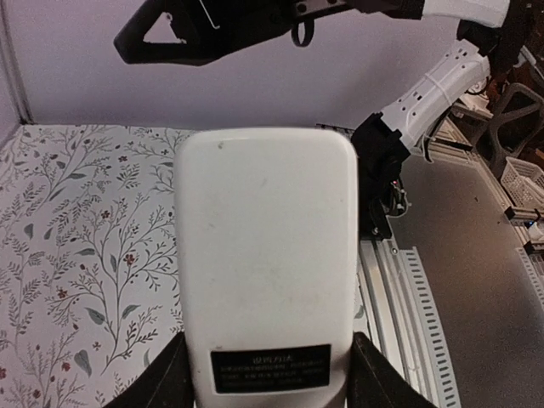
From this vantage point, how far off is the spot at [232, 37]? No need to be exact.
Answer:
I'd estimate 0.17 m.
What depth would a depth sensor at the camera report for the spot at [365, 126]? No need to be exact.
Answer:
Around 0.43 m.
the depth at the spot at [475, 338]? No need to be exact.
Answer:
Looks like 0.35 m.
Give me the direct distance from the spot at [317, 289] to the spot at [232, 37]. No need to be exact.
Answer:
Approximately 0.16 m.
What's the range from the camera to the spot at [317, 289]? No need to be exact.
Answer:
Roughly 0.08 m from the viewpoint.
The spot at [320, 291] — depth? No need to be exact.
Answer:
Around 0.08 m.
What's the distance from my viewpoint to the spot at [339, 67]? No need to be exact.
Answer:
Roughly 0.56 m from the viewpoint.
